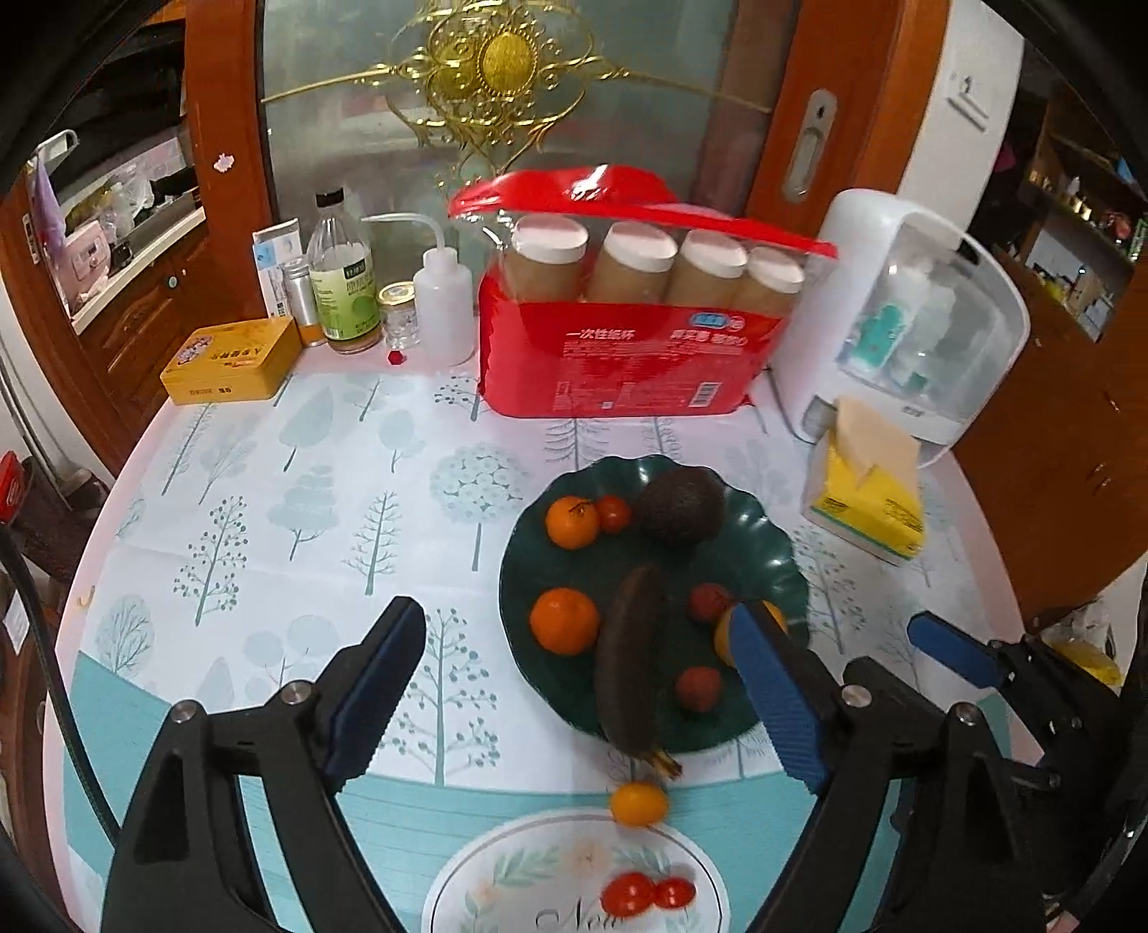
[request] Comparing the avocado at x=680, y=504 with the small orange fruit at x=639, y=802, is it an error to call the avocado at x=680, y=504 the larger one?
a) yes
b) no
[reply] b)
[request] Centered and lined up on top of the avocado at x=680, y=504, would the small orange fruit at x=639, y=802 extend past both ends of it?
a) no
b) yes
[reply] a)
